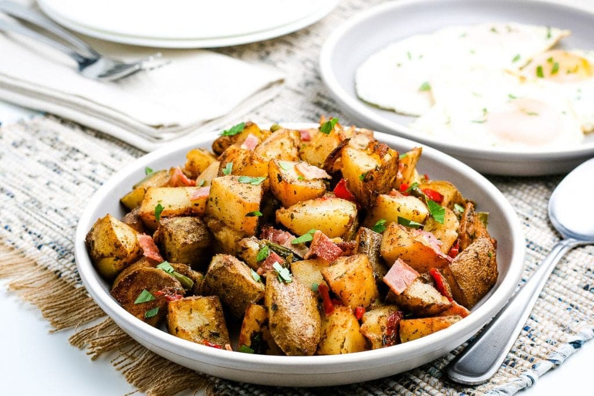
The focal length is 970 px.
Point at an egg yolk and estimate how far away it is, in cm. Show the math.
Location: (525, 122)
Opposite edges: (485, 122), (562, 123)
Apparent size = √((562 − 485)² + (123 − 122)²) = 77 px
Real size ≈ 5.1 cm
Depth = focal length × real size / apparent size = 970 × 5.1 / 77 = 64.2 cm
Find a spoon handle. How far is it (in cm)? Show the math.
Location: (504, 325)
Opposite edges: (460, 382), (571, 239)
Apparent size = √((571 − 460)² + (382 − 239)²) = 181 px
Real size ≈ 8.4 cm
Depth = focal length × real size / apparent size = 970 × 8.4 / 181 = 45.0 cm
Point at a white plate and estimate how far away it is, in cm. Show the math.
Location: (310, 366)
Opposite edges: (89, 291), (517, 280)
Apparent size = √((517 − 89)² + (291 − 280)²) = 428 px
Real size ≈ 18.3 cm
Depth = focal length × real size / apparent size = 970 × 18.3 / 428 = 41.5 cm
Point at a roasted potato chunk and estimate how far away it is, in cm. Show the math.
Location: (292, 316)
Opposite edges: (274, 271), (306, 354)
Apparent size = √((306 − 274)² + (354 − 271)²) = 89 px
Real size ≈ 3.7 cm
Depth = focal length × real size / apparent size = 970 × 3.7 / 89 = 40.3 cm
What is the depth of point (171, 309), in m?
0.42
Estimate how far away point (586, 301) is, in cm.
49.1
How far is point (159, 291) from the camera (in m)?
0.43
